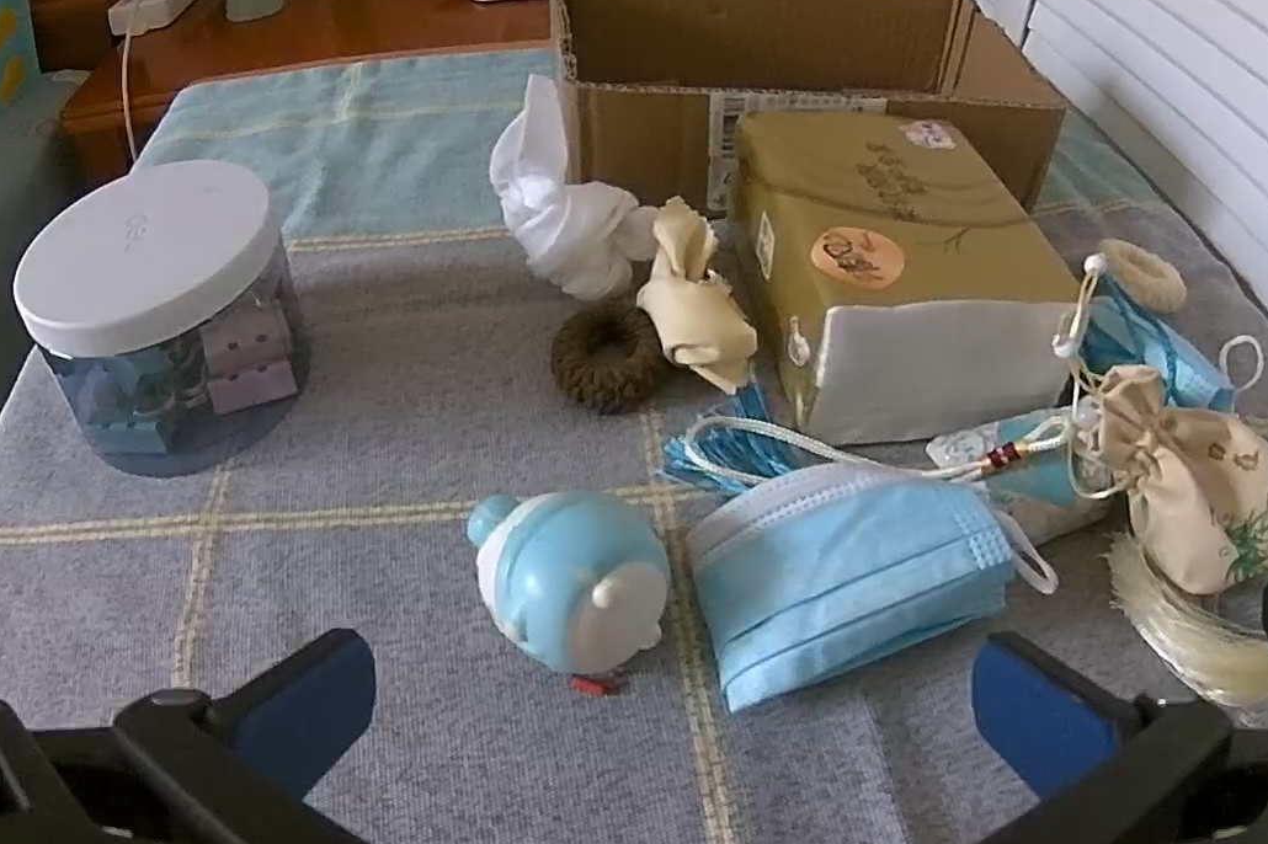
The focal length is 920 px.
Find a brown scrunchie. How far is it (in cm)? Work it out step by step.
Pixel: (607, 386)
Edges: (553, 376), (659, 341)
Size in pixels = sqrt((659 - 553)^2 + (376 - 341)^2) = 112 px
Real size ≈ 3.8 cm
Distance = focal length * real size / size in pixels = 920 * 3.8 / 112 = 31.2 cm
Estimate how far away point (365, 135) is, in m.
0.446
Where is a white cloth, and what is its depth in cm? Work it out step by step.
Pixel: (579, 236)
Edges: (506, 130), (627, 287)
Size in pixels = sqrt((627 - 506)^2 + (287 - 130)^2) = 198 px
Real size ≈ 7.4 cm
Distance = focal length * real size / size in pixels = 920 * 7.4 / 198 = 34.4 cm
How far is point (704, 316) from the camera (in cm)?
30.6
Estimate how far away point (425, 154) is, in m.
0.433
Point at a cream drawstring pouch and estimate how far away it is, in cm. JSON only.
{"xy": [1202, 480], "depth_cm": 24.6}
